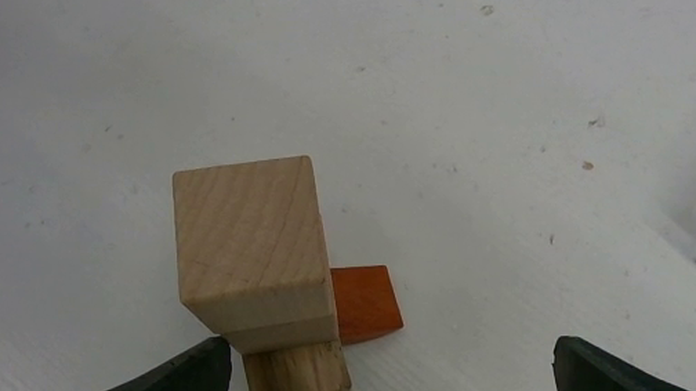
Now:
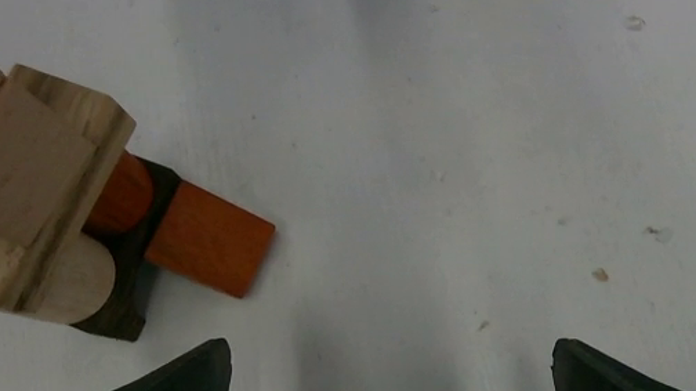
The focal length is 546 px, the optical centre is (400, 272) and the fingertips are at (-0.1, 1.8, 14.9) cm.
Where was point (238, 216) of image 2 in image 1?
[361, 273]
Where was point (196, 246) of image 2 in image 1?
[356, 309]
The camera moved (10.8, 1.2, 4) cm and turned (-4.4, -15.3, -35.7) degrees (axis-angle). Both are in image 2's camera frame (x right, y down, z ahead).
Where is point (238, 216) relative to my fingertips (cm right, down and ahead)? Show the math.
Same point in image 1: (361, 273)
Lens distortion: small
With the camera's turn undone = (361, 273) rotated by (4.4, 15.3, 35.7) degrees = (519, 255)
Parallax in x = 519 - 238 = 281 px
Pixels from centre = 519 - 400 = 119 px
Depth = (focal length × move right - pixels from centre × move ahead) / parallax = (546 × 10.8 - 119 × 4) / 281 = (5896.8 - 476) / 281 = 5420.8 / 281 = 19.3 cm
Right of the camera = (x - centre x) × depth / focal length = (238 - 400) × 19.3 / 546 = -5.7 cm
Down from the camera = (y - centre y) × depth / focal length = (216 - 272) × 19.3 / 546 = -2.0 cm
Offset = (right, down, depth) - fingertips = (-5.7, -2.0, 19.3) - (-0.1, 1.8, 14.9) = (-5.6, -3.8, 4.4) cm
If I closed now, would that point be between the fingertips? no
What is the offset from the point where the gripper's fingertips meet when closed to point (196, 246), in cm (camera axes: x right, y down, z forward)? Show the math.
Same point in image 1: (356, 309)
Lens distortion: small
With the camera's turn undone = (356, 309) rotated by (4.4, 15.3, 35.7) degrees = (493, 281)
Parallax in x = 493 - 196 = 297 px
Pixels from centre = 493 - 400 = 93 px
Depth = (focal length × move right - pixels from centre × move ahead) / parallax = (546 × 10.8 - 93 × 4) / 297 = (5896.8 - 372) / 297 = 5524.8 / 297 = 18.6 cm
Right of the camera = (x - centre x) × depth / focal length = (196 - 400) × 18.6 / 546 = -6.9 cm
Down from the camera = (y - centre y) × depth / focal length = (246 - 272) × 18.6 / 546 = -0.9 cm
Offset = (right, down, depth) - fingertips = (-6.9, -0.9, 18.6) - (-0.1, 1.8, 14.9) = (-6.8, -2.7, 3.7) cm
If I closed now, would that point be between the fingertips? no
